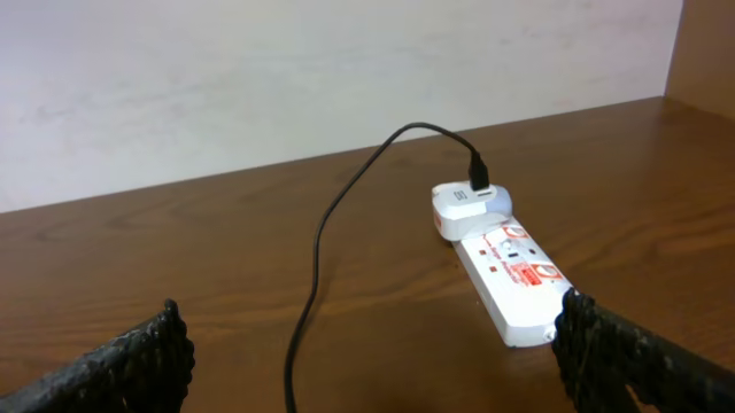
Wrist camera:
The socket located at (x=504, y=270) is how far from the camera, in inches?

Approximately 11.7 in.

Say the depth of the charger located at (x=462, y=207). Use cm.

I'd estimate 33.1 cm.

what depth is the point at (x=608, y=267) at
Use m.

Around 0.320 m.

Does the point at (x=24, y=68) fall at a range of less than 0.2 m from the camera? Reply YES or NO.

NO

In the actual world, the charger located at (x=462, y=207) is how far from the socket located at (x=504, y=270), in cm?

Estimated: 6.6 cm.

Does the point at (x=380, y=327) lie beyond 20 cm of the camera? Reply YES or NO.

YES

